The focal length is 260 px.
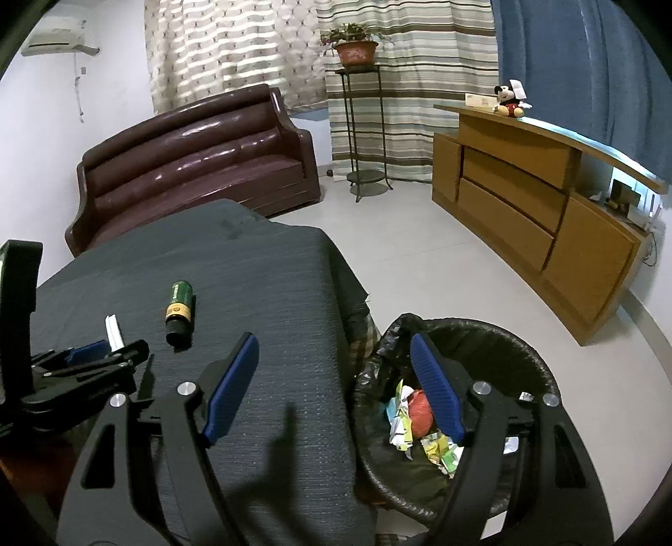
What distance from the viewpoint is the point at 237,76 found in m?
1.492

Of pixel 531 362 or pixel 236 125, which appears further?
pixel 236 125

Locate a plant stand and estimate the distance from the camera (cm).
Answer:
[363,176], 172.5 cm

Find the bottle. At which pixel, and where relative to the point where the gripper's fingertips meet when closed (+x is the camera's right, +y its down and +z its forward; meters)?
(180, 308), offset (-0.132, -0.006, 0.060)

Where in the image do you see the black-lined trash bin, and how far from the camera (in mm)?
(524, 348), 240 mm

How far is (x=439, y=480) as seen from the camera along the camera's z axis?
0.201m

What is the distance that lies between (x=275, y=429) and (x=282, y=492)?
39 millimetres

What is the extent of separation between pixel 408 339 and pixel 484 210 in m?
1.107

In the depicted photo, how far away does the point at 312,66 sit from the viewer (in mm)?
1564

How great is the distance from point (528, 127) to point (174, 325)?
3.403 feet

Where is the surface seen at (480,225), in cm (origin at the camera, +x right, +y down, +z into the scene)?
(73.9, -24.5, 117.3)

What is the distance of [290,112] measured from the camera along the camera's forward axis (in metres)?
1.806

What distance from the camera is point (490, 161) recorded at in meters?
0.928

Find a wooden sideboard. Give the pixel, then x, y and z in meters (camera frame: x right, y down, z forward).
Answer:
(542, 222), at (0.783, -0.191, 0.743)

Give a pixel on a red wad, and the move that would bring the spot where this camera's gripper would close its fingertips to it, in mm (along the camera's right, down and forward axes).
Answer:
(420, 414), offset (94, 123, 122)

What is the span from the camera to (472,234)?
125.8cm

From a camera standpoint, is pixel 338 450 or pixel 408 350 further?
pixel 408 350

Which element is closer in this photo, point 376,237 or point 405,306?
point 405,306

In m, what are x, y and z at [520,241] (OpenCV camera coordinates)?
(0.783, -0.133, 0.896)

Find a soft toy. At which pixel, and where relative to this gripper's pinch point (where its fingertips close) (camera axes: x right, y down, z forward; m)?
[510, 101], offset (0.805, -0.829, 0.664)

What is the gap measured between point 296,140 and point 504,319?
59.44 inches

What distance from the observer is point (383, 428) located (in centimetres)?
23.6

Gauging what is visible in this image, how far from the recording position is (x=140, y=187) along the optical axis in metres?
1.419
